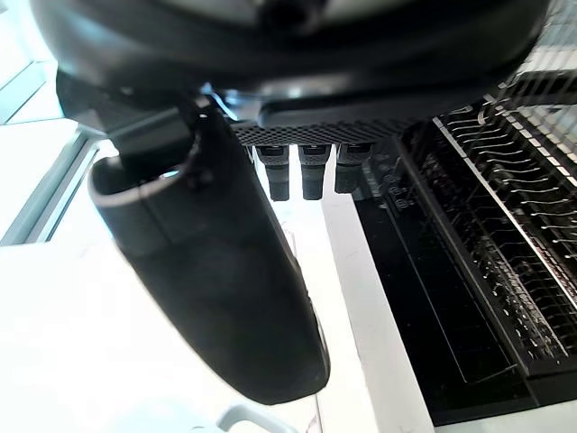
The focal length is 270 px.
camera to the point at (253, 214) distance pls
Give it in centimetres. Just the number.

5.7

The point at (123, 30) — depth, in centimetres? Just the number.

4.2

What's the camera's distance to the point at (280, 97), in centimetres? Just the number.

5.4

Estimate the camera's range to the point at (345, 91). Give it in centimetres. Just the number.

5.2

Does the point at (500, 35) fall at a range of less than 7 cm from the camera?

yes

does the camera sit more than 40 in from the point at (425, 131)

no

